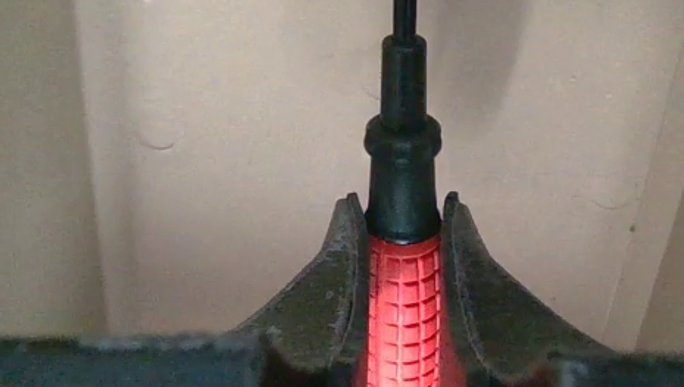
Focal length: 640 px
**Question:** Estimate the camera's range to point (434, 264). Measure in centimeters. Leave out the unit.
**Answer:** 12.9

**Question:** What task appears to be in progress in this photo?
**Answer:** Grasping a handheld object

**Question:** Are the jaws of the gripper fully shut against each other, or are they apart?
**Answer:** Apart

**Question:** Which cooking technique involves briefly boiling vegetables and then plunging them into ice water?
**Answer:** Blanching

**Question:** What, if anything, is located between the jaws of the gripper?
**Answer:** A red, grid-textured grip with a black upper section is between the jaws.

